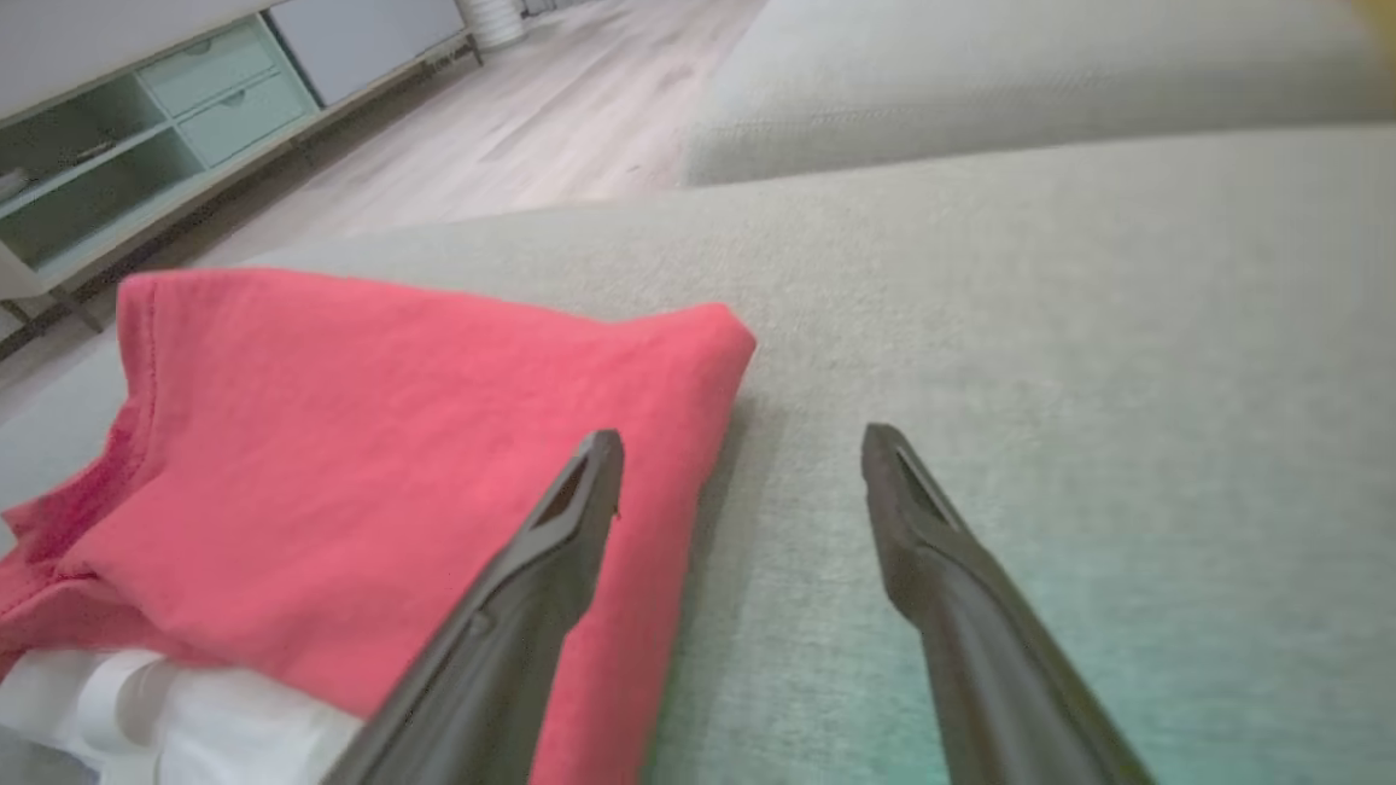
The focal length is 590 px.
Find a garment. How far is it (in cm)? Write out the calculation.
Location: (355, 418)
Edge pixels: (307, 692), (397, 286)
Size in pixels = sqrt((397 - 307)**2 + (692 - 286)**2) = 416 px
Physical size ~ 10.3 cm
Distance from the camera = focal length * physical size / size in pixels = 590 * 10.3 / 416 = 14.6 cm
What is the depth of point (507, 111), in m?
2.038
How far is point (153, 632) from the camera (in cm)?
15.0
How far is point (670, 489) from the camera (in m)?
0.133
